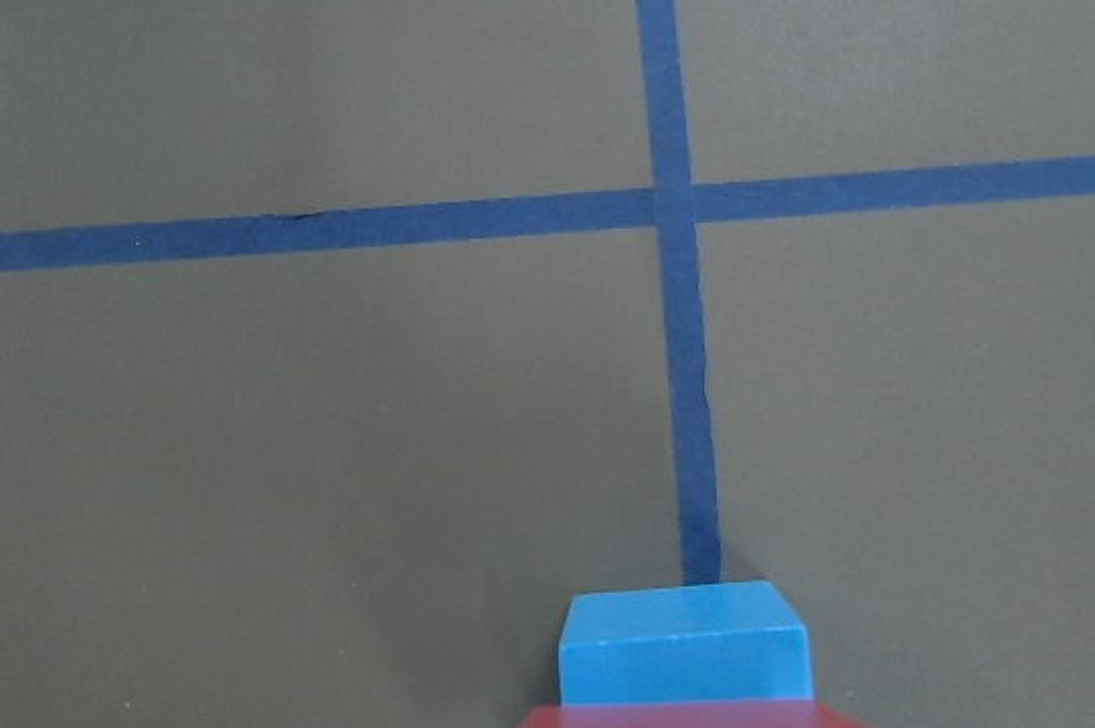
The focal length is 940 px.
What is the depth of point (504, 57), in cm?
24.2
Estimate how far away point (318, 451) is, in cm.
23.2
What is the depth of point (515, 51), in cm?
24.2
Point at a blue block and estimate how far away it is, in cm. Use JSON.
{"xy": [693, 644], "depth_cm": 17.4}
